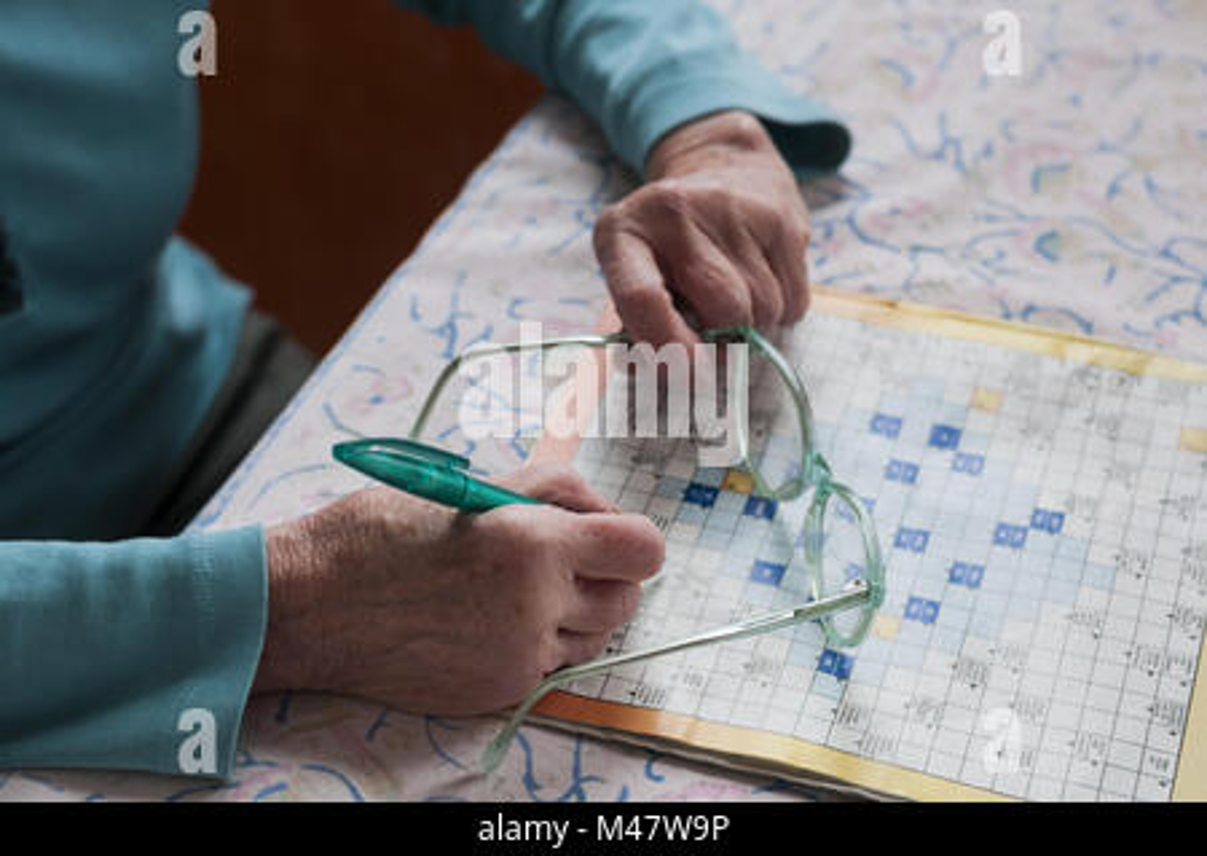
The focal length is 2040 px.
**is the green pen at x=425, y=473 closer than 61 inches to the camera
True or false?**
True.

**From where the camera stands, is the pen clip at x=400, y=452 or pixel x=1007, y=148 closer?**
The pen clip at x=400, y=452.

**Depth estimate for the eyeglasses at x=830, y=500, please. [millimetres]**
Roughly 675 millimetres from the viewpoint.

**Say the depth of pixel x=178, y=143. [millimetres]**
It's about 841 millimetres away.

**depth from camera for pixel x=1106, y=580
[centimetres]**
65 centimetres, roughly.

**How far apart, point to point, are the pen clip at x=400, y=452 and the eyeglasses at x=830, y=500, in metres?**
They're about 0.14 metres apart.

